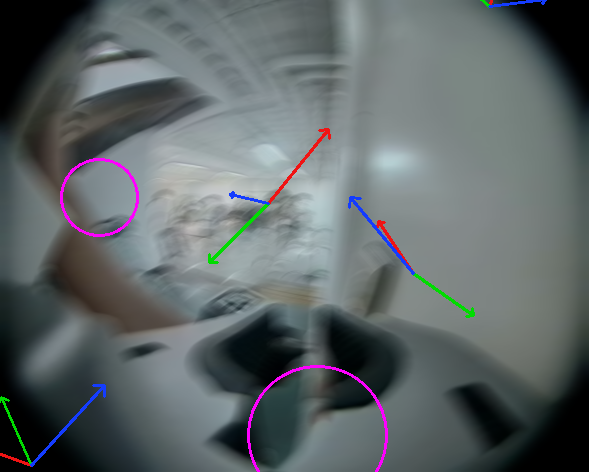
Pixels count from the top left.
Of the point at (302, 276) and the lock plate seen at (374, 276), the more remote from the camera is the point at (302, 276).
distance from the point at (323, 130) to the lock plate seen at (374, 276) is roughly 202 centimeters
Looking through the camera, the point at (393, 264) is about 12 centimeters away.
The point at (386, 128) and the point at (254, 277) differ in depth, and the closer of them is the point at (386, 128).
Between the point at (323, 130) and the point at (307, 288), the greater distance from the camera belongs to the point at (307, 288).
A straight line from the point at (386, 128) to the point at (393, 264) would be 17 centimeters long.
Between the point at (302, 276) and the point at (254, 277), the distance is 97 centimeters.
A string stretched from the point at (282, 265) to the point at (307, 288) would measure 115 centimeters.
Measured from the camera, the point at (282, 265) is 327 centimeters away.
